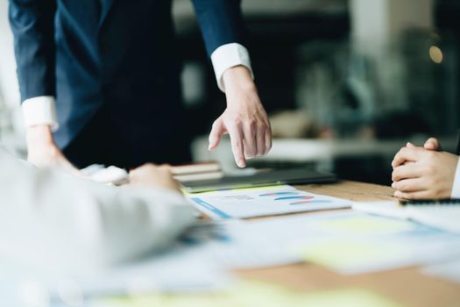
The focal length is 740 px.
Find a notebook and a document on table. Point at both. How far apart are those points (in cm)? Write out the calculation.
Notebook: at (259, 181), depth ≈ 134.0 cm
Document on table: at (261, 203), depth ≈ 112.0 cm
Offset in the image plane ≈ 2.6 cm
Depth offset = 134.0 - 112.0 = 22.0 cm
Total distance = √(offset in the image plane² + depth offset²) = √(2.6² + 22.0²) = 22.2 cm
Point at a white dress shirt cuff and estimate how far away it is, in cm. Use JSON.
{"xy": [230, 60], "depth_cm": 140.0}
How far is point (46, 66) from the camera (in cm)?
158.3
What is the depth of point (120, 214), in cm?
84.2
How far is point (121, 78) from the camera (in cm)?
165.1
